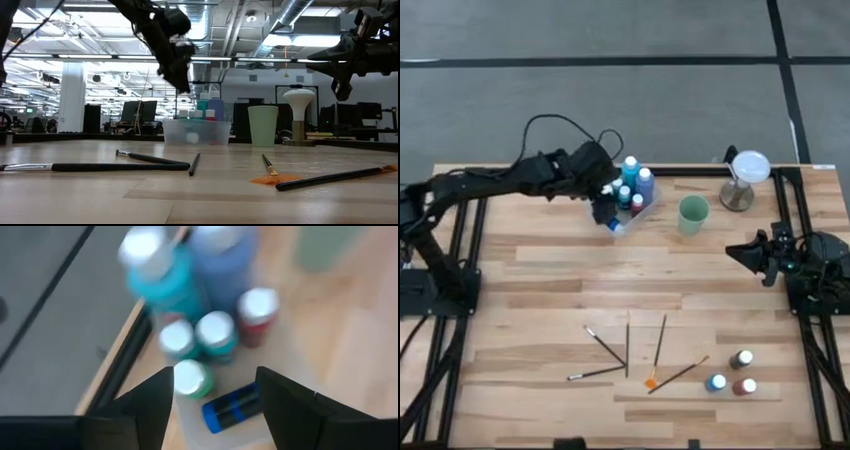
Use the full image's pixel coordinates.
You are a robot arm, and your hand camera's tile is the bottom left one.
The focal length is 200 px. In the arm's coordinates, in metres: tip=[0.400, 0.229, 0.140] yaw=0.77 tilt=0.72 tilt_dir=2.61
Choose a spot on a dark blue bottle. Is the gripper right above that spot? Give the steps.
Dark blue bottle: at (231, 406)
Going straight down, the gripper lands at: (234, 393)
Error right in the image ≈ -0.003 m
Error up in the image ≈ -0.015 m
Image right, in the arm's axes = (cos(yaw), sin(yaw)) = (cos(0.77), sin(0.77)) = (0.718, 0.696)
Image up, in the arm's axes = (-sin(yaw), cos(yaw)) = (-0.696, 0.718)
Move = error right * image right + error up * image up = -0.003 * (0.718, 0.696) + (-0.015) * (-0.696, 0.718) = (0.008, -0.013) m
Target = tip + move = (0.400, 0.229) + (0.008, -0.013) = (0.408, 0.216) m
Distance to move = sqrt(0.008^2 + (-0.013)^2) = 0.015 m
Lined up (within 0.02 m)? 0.015 < 0.02, so yes
